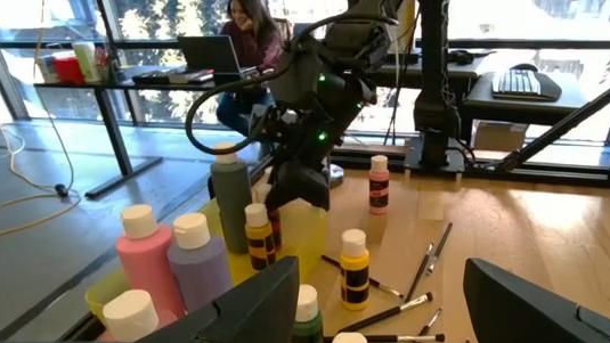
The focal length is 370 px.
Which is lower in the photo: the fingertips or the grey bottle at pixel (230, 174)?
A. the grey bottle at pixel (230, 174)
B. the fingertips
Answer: B
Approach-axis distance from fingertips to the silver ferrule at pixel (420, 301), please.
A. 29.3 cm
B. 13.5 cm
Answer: A
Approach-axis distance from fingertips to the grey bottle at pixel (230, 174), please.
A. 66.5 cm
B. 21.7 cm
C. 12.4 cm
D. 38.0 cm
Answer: D
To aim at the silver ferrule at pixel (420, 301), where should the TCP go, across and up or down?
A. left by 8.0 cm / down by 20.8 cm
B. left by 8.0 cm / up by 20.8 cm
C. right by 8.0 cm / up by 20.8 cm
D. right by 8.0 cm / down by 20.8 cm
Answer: D
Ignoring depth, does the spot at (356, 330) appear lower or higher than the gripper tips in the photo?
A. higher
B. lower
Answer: B
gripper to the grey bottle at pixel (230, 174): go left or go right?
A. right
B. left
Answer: B
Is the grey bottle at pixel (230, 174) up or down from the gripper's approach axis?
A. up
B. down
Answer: B
